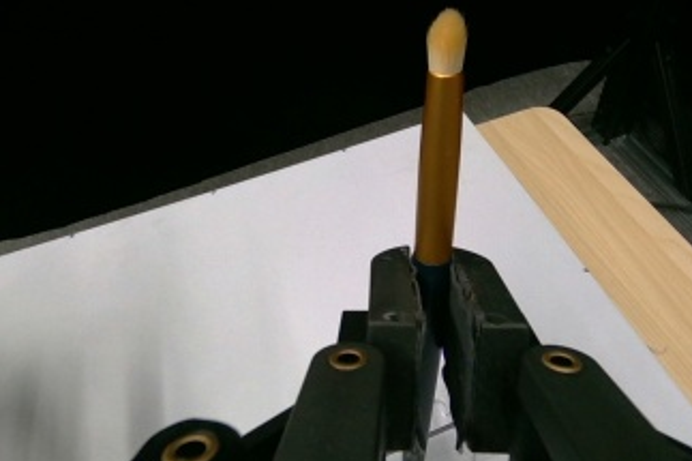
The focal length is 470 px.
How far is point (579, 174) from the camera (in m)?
0.420
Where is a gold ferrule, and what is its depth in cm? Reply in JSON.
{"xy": [442, 110], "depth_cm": 8.1}
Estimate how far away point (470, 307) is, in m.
0.080
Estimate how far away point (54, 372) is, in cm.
32.4
